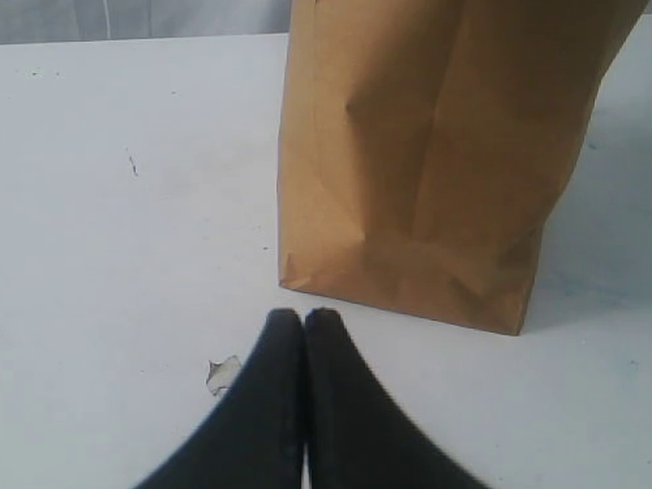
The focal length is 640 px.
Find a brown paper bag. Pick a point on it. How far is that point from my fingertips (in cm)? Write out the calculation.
Where the fingertips would meet: pixel (301, 356), depth ≈ 12.0 cm
Brown paper bag: pixel (460, 28), depth ≈ 26.5 cm
Forward = object depth - fingertip depth = 26.5 - 12.0 = 14.5 cm
Right of the fingertips ≈ 6.8 cm
Down from the fingertips ≈ -9.6 cm
Straight-line distance = √(forward² + right² + down²) = √(14.5² + 6.8² + (-9.6)²) = 18.7 cm
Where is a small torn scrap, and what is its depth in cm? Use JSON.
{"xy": [223, 373], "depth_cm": 32.0}
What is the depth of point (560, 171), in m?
0.30
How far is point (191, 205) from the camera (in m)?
0.45
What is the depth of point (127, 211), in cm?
43.5
